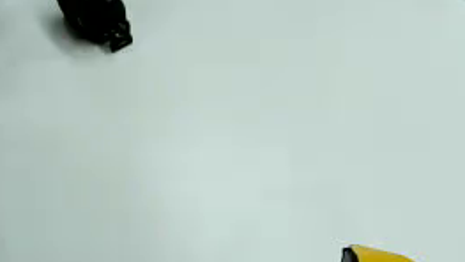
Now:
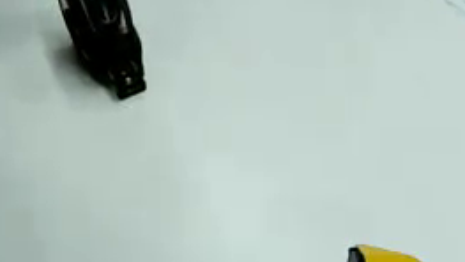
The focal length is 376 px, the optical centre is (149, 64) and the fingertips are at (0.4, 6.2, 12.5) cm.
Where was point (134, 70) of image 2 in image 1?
[121, 29]
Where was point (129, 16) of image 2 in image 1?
out of view
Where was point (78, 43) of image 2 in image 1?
[71, 14]
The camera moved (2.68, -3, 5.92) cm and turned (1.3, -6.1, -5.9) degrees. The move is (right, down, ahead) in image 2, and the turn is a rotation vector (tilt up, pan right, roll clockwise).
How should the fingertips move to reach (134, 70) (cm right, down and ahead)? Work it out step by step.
Same point in image 1: (121, 29)
Lens distortion: small
Corrected for the turn = (121, 29) rotated by (-1.3, 6.1, 5.9) degrees = (164, 37)
Shift in y = 37 - 70 = -33 px
Pixels from centre = 37 - 64 = -27 px
Depth = (focal length × move down - pixels from centre × move ahead) / shift = (376 × (-3) - (-27) × 5.92) / (-33) = (-1128 - (-159.84)) / (-33) = -968.16 / (-33) = 29.3 cm
Right of the camera = (x - centre x) × depth / focal length = (134 - 149) × 29.3 / 376 = -1.2 cm
Down from the camera = (y - centre y) × depth / focal length = (70 - 64) × 29.3 / 376 = 0.5 cm
From the fingertips = (right, down, depth) - fingertips = (-1.2, 0.5, 29.3) - (0.4, 6.2, 12.5) = (-1.6, -5.7, 16.8) cm
Would closing now pinch that exact spot? no
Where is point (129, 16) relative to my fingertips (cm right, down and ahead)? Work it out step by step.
Same point in image 1: out of view, so can't triangulate
Depth ≈ 29.1 cm
Right of the camera = (x - centre x) × depth / focal length = (129 - 149) × 29.1 / 376 = -1.5 cm
Down from the camera = (y - centre y) × depth / focal length = (16 - 64) × 29.1 / 376 = -3.7 cm
From the fingertips = (right, down, depth) - fingertips = (-1.5, -3.7, 29.1) - (0.4, 6.2, 12.5) = (-1.9, -9.9, 16.6) cm
Would closing now pinch that exact spot? no
